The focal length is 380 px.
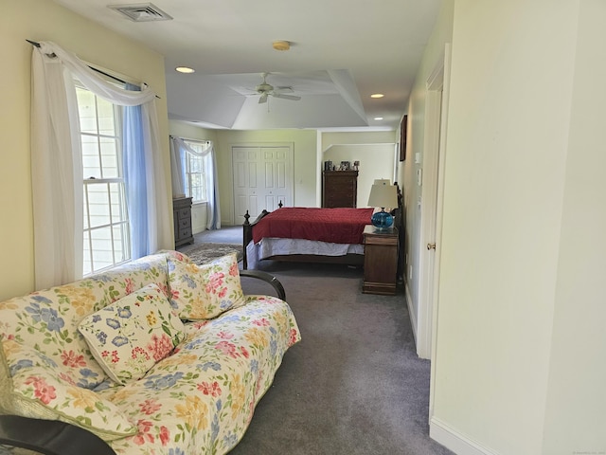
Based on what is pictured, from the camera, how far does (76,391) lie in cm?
127

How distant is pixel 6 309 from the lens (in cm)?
161

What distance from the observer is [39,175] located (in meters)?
1.94

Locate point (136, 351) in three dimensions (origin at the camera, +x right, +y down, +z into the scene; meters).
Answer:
(-0.80, 0.60, 1.85)

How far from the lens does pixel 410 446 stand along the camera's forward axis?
1872mm

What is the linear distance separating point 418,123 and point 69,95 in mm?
2562

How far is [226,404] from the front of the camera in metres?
1.69

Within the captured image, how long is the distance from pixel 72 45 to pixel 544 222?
2565 millimetres

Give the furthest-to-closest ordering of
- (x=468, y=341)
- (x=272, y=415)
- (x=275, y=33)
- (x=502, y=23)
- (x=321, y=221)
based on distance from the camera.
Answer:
(x=321, y=221)
(x=275, y=33)
(x=272, y=415)
(x=468, y=341)
(x=502, y=23)

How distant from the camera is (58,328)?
5.69 feet

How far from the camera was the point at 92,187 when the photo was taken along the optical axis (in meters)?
2.57

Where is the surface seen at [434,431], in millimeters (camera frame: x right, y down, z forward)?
(659, 1025, 1923)

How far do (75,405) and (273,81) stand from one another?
18.8ft

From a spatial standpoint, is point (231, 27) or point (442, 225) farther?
point (231, 27)

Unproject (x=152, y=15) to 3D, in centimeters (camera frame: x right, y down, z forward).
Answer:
(-88, -124, 224)

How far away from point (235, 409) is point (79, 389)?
70 cm

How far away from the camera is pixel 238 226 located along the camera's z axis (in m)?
9.02

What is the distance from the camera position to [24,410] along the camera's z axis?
46.5 inches

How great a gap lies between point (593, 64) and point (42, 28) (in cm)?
247

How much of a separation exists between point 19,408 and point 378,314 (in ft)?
9.54

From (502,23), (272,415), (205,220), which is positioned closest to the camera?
(502,23)

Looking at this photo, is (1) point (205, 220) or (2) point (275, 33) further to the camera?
(1) point (205, 220)
